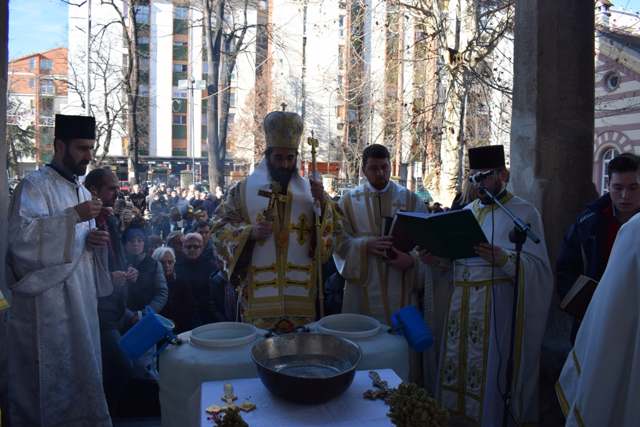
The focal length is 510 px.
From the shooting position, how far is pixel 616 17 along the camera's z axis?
32.2 feet

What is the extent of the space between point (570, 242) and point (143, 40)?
1550 inches

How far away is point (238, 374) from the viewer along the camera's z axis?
2320mm

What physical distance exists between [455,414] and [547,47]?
2852 mm

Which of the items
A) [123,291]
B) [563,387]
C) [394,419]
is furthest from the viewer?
[123,291]

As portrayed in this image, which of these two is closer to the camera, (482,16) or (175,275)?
(175,275)

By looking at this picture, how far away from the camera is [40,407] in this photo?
307 cm

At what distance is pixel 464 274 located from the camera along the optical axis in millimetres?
3570

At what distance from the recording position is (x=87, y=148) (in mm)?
3404

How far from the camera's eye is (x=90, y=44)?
56.2 feet

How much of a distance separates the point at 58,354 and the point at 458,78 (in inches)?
336

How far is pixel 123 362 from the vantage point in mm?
3906

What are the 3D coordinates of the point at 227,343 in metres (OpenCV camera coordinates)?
(-0.45, 0.63, 2.46)

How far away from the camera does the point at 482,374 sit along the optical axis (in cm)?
340

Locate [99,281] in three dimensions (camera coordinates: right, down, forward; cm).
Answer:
(-151, 46, 346)

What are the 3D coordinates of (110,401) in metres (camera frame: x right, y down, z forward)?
(-1.63, 1.47, 3.94)

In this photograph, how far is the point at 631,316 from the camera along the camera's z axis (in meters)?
1.78

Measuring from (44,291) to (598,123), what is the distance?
20511 millimetres

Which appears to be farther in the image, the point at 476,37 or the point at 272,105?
the point at 272,105

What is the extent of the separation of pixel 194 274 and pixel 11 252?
215cm

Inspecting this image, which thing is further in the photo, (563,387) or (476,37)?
(476,37)

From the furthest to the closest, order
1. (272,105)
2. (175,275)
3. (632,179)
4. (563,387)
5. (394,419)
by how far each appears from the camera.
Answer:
(272,105) > (175,275) > (632,179) > (563,387) > (394,419)

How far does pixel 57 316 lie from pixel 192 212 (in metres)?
7.29
